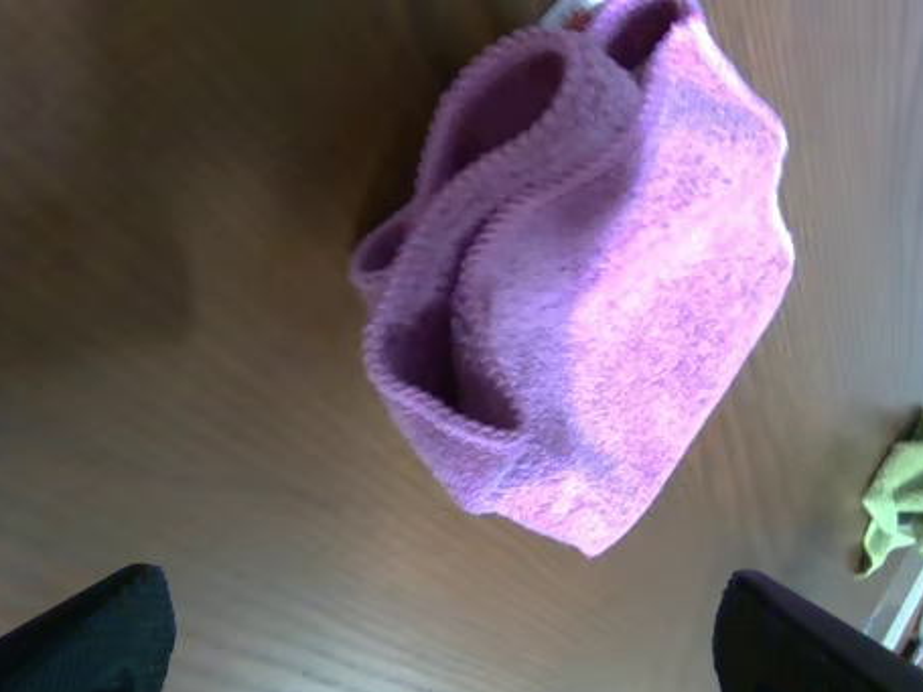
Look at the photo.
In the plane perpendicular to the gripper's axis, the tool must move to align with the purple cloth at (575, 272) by 3.4 cm to the right and 2.2 cm up.
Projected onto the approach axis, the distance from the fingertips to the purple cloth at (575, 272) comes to 8.5 cm.
